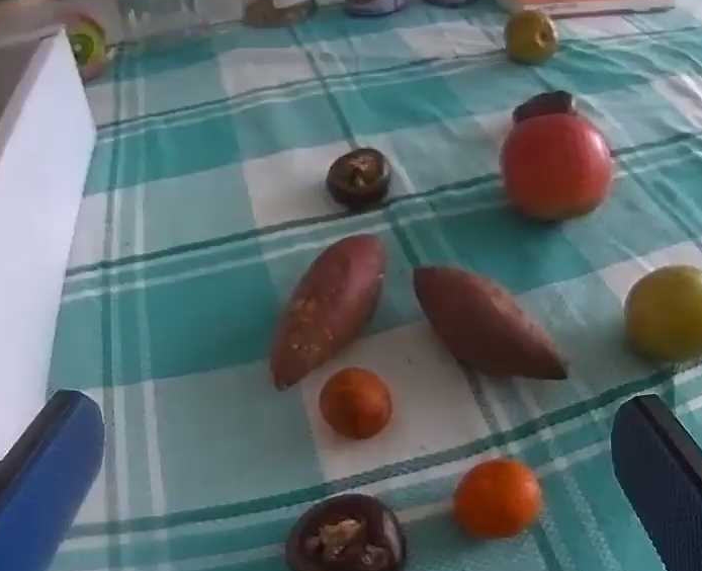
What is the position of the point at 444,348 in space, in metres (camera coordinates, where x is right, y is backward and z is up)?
(0.047, -0.311, -0.032)

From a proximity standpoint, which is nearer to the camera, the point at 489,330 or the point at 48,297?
the point at 489,330

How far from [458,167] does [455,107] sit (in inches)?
3.09

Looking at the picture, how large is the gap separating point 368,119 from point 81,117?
0.22 meters

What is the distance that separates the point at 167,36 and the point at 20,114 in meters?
0.30

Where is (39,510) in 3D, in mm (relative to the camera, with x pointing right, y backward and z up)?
(-50, -88, -38)

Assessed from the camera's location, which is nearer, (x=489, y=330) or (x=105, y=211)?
(x=489, y=330)

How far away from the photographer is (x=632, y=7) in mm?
575

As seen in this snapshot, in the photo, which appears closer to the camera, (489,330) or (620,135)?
(489,330)

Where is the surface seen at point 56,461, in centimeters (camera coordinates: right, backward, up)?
(-5.0, -9.6, -3.1)

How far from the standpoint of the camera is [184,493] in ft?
0.87

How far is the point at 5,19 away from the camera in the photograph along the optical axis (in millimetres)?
2115

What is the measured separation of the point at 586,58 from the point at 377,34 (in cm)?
19.9

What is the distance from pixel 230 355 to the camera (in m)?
0.32

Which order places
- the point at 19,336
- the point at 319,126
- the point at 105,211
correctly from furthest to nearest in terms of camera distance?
the point at 319,126, the point at 105,211, the point at 19,336

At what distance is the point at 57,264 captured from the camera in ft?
1.14

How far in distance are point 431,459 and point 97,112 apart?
1.351 feet

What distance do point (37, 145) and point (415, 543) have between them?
0.985 ft

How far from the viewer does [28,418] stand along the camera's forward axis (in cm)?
27.3

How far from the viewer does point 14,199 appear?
292 mm

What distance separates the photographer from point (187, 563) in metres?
0.24

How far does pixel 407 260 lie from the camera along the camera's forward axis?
0.35 metres

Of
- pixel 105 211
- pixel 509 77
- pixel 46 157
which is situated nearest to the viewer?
pixel 46 157
